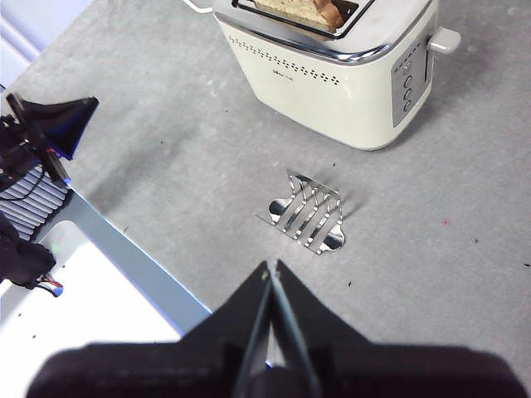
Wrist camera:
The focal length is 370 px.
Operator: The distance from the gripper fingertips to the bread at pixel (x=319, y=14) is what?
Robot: I'd put it at 32.7 centimeters.
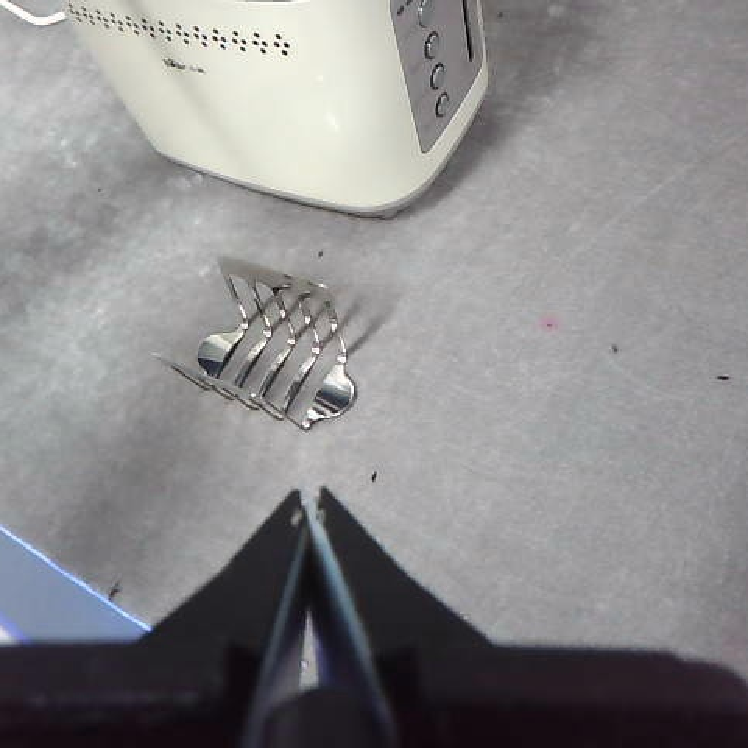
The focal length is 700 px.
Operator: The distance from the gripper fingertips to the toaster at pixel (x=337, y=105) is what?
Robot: I'd put it at 30.8 centimeters.
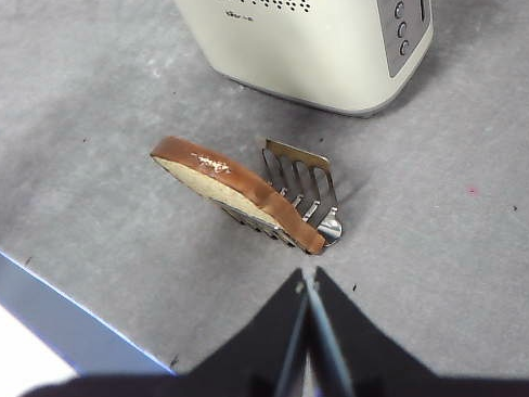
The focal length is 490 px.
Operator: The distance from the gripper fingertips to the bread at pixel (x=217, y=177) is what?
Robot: I'd put it at 20.4 centimeters.
